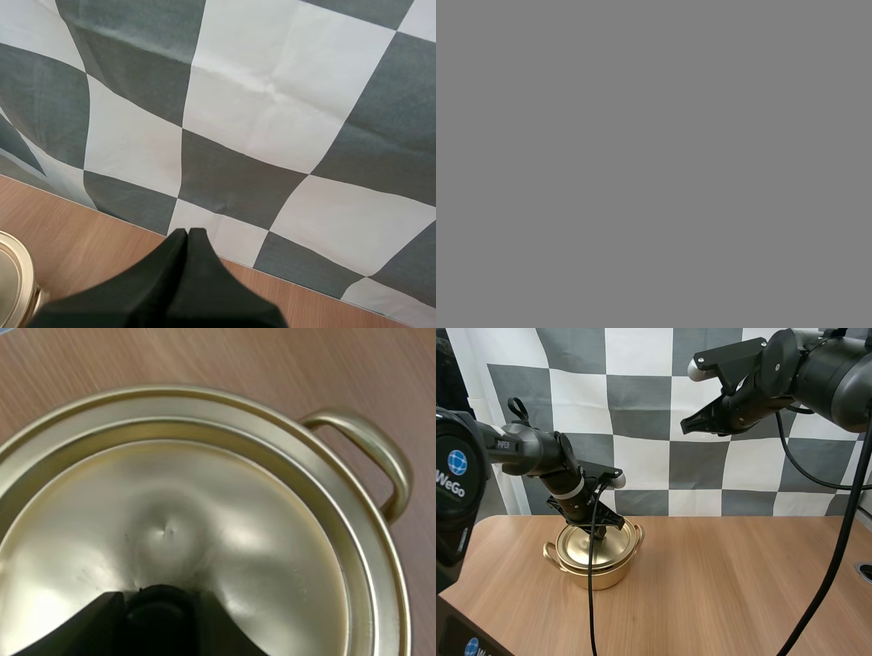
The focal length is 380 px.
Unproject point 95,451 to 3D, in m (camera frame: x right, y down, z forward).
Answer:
(-0.046, -0.015, 0.140)

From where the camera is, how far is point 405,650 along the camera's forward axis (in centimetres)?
12.7

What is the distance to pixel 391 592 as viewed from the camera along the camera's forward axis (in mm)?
130

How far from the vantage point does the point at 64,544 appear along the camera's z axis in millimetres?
137

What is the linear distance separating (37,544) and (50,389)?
0.13 meters

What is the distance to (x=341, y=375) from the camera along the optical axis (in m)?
0.24

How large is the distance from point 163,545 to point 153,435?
0.04m

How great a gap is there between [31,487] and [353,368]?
0.20 metres

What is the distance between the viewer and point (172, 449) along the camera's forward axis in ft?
0.47

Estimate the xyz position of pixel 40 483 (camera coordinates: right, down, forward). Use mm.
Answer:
(-66, -3, 137)

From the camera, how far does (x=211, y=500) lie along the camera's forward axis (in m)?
0.14

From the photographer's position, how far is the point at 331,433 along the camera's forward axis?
23.4cm

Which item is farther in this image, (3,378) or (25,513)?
(3,378)

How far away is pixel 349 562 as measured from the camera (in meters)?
0.14

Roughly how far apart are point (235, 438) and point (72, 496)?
6.4 centimetres

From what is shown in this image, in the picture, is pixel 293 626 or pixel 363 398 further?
pixel 363 398

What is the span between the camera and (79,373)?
0.23 metres

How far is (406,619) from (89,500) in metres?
0.12

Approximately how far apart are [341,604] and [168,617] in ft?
0.22

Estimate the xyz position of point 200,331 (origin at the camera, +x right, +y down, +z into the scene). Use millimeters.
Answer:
(-11, -101, 243)
